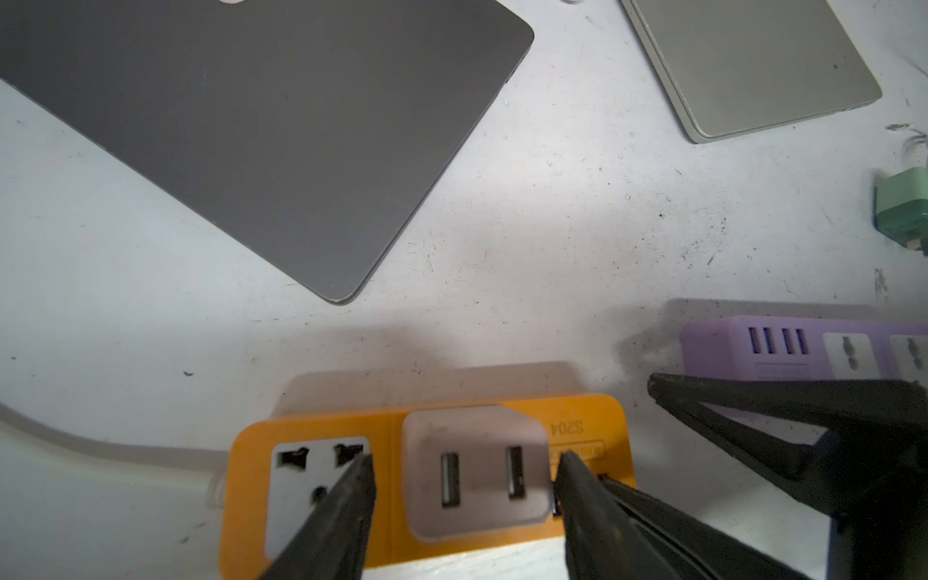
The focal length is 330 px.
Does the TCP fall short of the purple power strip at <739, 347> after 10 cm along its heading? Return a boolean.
false
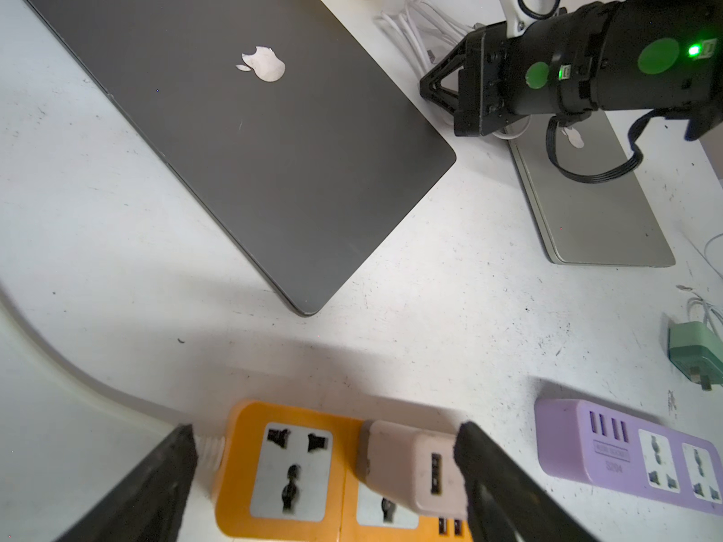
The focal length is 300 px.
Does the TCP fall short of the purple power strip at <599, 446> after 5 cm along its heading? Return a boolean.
true
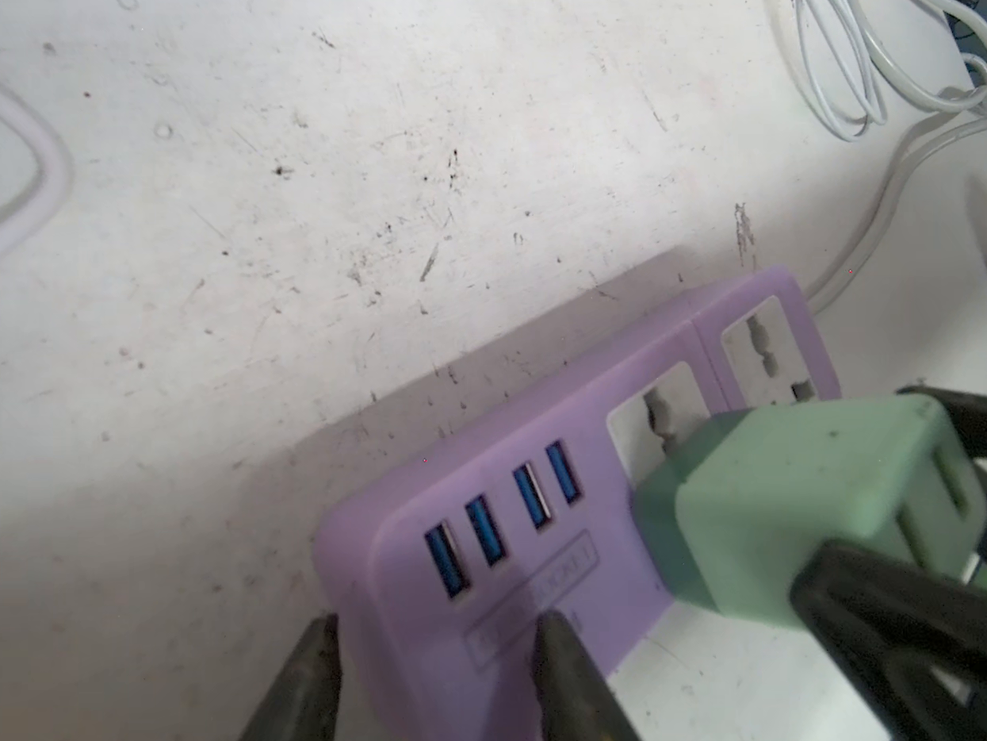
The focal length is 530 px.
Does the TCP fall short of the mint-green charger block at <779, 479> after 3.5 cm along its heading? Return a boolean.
false
